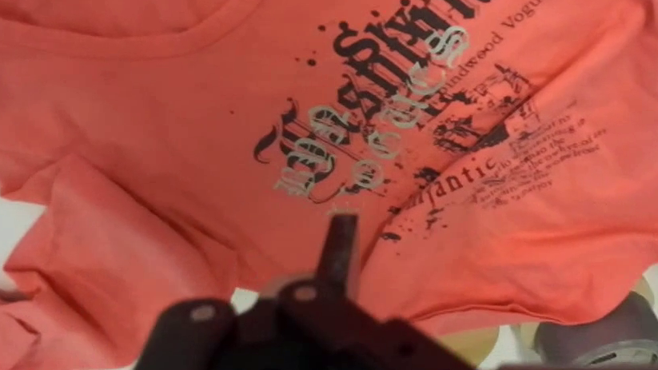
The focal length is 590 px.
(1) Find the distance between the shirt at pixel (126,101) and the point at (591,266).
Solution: around 13.6 in
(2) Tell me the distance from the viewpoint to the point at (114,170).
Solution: around 15.5 in
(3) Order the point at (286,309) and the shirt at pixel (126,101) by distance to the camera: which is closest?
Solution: the point at (286,309)
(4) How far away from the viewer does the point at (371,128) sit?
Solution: around 14.9 in
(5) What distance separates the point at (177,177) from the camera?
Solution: around 15.5 in
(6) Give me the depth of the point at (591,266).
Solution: around 17.1 in
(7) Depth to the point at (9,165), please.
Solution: around 15.2 in
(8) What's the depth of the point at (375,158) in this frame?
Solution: around 15.6 in
